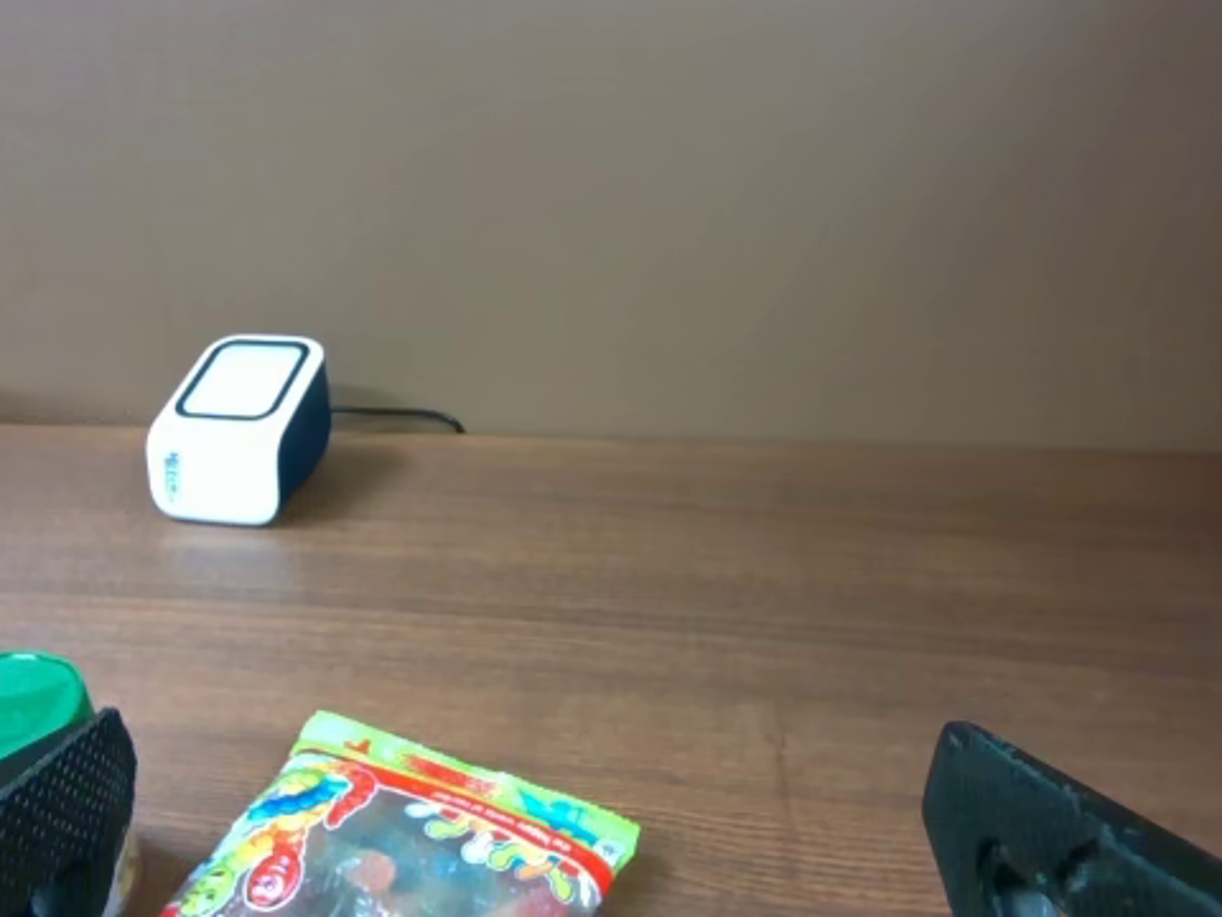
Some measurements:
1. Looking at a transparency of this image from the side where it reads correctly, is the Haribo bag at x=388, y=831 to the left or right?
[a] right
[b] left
b
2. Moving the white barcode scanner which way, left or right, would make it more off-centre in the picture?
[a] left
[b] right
a
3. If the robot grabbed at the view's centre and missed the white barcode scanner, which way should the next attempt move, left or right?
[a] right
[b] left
b
